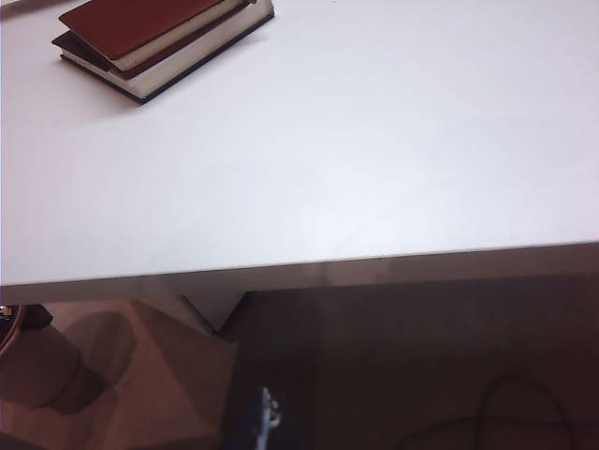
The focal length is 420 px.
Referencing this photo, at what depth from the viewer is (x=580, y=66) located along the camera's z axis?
0.275m

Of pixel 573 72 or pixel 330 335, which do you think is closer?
pixel 573 72

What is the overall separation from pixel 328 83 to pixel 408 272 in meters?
0.185

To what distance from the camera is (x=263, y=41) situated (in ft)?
1.401

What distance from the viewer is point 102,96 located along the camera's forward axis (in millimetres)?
442

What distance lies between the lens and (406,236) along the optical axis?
0.733 ft

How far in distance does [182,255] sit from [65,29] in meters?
0.564

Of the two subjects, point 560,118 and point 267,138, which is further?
point 267,138

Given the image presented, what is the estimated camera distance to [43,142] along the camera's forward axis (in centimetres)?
40.8

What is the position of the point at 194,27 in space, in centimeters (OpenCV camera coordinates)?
(-10.5, -18.7, 40.8)

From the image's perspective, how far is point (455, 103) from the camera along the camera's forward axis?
284mm

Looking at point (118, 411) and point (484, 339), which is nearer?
point (484, 339)

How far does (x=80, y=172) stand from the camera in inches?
13.97

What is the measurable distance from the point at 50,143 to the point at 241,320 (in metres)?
0.797

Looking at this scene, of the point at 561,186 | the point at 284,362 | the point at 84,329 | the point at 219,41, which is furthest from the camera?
the point at 84,329

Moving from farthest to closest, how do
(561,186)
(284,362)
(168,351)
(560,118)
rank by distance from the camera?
(168,351) → (284,362) → (560,118) → (561,186)

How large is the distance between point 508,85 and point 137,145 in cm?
28.6

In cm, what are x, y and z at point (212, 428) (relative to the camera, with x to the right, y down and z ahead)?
(-20.6, 45.9, 95.9)

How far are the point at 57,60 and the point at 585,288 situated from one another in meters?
1.083

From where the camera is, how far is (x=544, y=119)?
253 mm

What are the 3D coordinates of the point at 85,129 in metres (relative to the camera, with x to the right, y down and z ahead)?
(-0.207, -0.088, 0.403)

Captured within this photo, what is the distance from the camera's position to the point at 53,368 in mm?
1093

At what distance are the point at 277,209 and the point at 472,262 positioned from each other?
0.116m
